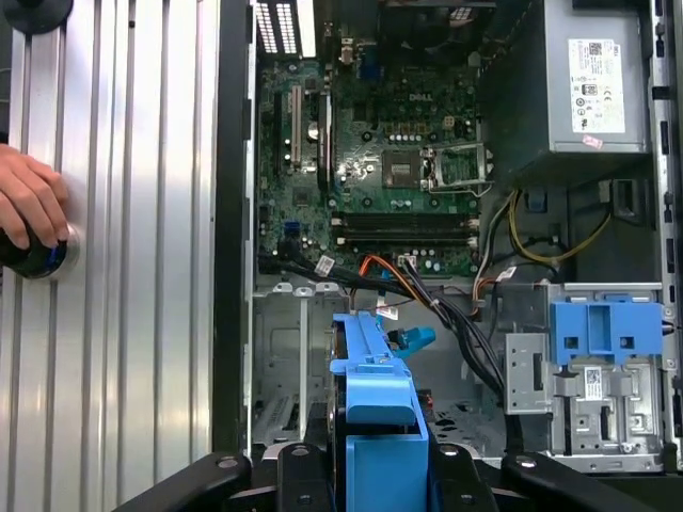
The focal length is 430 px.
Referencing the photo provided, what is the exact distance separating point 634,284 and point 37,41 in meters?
0.67

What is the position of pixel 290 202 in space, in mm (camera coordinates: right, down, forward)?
(-53, -65, 468)

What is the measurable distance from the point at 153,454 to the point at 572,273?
505mm

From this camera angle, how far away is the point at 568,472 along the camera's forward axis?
0.346ft

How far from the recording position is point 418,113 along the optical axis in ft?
1.56

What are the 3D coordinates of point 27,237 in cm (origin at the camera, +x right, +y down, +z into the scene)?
(-31.3, -2.4, 42.0)

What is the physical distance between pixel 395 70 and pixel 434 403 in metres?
0.38

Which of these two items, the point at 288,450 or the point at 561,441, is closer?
the point at 288,450

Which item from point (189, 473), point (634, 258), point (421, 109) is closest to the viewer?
point (189, 473)

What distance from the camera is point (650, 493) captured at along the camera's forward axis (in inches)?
11.95

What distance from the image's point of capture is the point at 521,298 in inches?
14.50

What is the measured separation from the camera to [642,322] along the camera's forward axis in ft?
1.03

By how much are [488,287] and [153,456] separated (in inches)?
16.06

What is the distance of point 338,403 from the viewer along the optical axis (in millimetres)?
127

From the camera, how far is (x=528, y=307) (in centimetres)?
35.5

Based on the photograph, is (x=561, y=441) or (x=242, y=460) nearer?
(x=242, y=460)

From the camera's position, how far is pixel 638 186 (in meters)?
0.33

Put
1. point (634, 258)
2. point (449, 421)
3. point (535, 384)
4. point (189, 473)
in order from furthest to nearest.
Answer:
point (449, 421)
point (634, 258)
point (535, 384)
point (189, 473)

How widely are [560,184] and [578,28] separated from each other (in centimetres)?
15.1

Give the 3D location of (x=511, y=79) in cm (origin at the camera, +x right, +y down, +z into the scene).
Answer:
(16.5, -17.4, 40.2)

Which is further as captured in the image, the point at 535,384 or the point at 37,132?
the point at 37,132

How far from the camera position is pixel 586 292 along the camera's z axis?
1.059 feet

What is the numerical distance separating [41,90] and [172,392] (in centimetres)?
38.4
